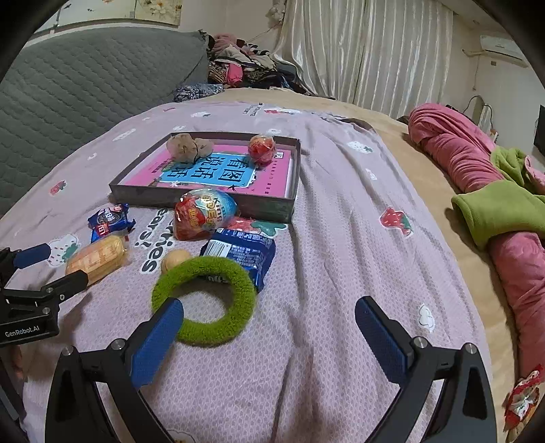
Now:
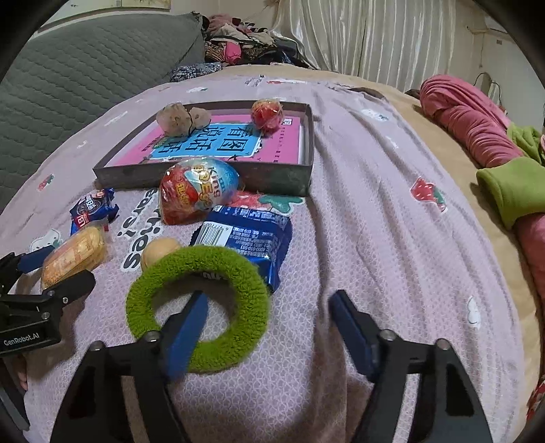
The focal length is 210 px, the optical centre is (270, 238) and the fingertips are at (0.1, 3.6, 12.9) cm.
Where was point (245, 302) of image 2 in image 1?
[239, 293]
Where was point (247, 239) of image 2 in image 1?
[242, 254]
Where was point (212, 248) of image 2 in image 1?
[217, 258]
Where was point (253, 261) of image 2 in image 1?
[245, 268]
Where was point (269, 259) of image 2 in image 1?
[257, 268]
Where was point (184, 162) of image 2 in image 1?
[195, 191]
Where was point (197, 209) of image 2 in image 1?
[203, 229]
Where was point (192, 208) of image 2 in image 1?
[200, 228]
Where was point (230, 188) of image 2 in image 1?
[229, 214]
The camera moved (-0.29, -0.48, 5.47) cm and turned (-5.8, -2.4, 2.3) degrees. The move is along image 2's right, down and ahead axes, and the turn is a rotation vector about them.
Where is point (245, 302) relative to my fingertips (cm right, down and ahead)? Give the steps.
Same point in image 1: (239, 293)
Lens distortion: small
With the camera's turn undone = (239, 293) rotated by (5.8, 2.4, -2.3) degrees = (250, 272)
Parallax in y = 272 - 302 = -30 px
Pixels from centre = 272 - 238 = 34 px
Depth = (focal length * move down - pixels from centre * move ahead) / parallax = (210 * (-0.48) - 34 * 5.47) / (-30) = (-100.8 - 185.98) / (-30) = -286.78 / (-30) = 9.6 cm
Right of the camera = (x - centre x) * depth / focal length = (245 - 270) * 9.6 / 210 = -1.1 cm
Down from the camera = (y - centre y) * depth / focal length = (302 - 238) * 9.6 / 210 = 2.9 cm
From the fingertips = (right, down, depth) - fingertips = (-1.1, 2.9, 9.6) - (0.1, 3.6, 12.9) = (-1.2, -0.7, -3.3) cm
Would the fingertips close on that exact spot? maybe
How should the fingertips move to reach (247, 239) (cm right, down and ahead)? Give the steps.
Same point in image 1: (242, 254)
Lens distortion: small
With the camera's turn undone = (242, 254) rotated by (5.8, 2.4, -2.3) degrees = (251, 234)
Parallax in y = 234 - 239 = -5 px, too small to triangulate
Estimated depth: about 13.6 cm
Right of the camera = (x - centre x) * depth / focal length = (247 - 270) * 13.6 / 210 = -1.5 cm
Down from the camera = (y - centre y) * depth / focal length = (239 - 238) * 13.6 / 210 = 0.1 cm
From the fingertips = (right, down, depth) - fingertips = (-1.5, 0.1, 13.6) - (0.1, 3.6, 12.9) = (-1.6, -3.5, 0.7) cm
Would the fingertips close on that exact spot? no
